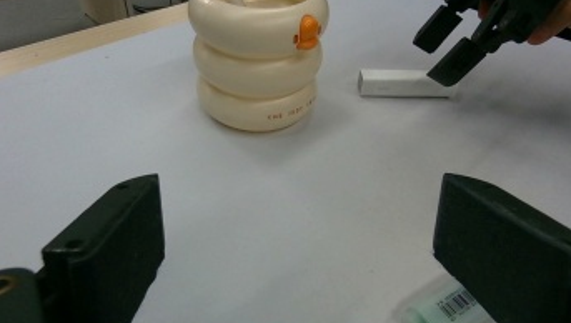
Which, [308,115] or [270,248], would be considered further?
[308,115]

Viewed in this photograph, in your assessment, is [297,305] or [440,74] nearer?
[297,305]

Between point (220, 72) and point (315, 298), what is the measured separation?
16.5 centimetres

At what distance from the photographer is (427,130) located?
0.317 metres

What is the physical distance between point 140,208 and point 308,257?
6.00 inches

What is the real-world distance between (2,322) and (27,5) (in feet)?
8.382

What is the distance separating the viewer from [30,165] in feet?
0.828

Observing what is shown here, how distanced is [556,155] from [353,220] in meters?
0.195

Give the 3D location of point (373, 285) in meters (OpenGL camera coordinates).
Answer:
(0.050, -0.071, -0.208)

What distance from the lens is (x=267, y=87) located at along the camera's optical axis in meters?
0.260

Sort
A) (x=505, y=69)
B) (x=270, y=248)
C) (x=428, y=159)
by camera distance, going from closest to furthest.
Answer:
(x=270, y=248), (x=428, y=159), (x=505, y=69)

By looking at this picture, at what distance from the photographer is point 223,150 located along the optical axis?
0.280 meters

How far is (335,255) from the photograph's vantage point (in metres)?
0.220

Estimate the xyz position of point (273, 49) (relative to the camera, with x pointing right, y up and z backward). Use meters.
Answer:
(-0.008, 0.074, -0.240)

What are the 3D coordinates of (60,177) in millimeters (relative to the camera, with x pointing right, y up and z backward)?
(-158, -11, -247)

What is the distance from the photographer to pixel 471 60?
0.946 feet

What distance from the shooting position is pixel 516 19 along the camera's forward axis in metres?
0.252

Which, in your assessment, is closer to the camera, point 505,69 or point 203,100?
point 203,100

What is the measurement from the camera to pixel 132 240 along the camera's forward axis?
7.7 centimetres

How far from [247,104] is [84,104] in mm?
152

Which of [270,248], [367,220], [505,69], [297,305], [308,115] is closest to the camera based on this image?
[297,305]

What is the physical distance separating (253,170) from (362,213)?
0.272 ft

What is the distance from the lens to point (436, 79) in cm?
30.2
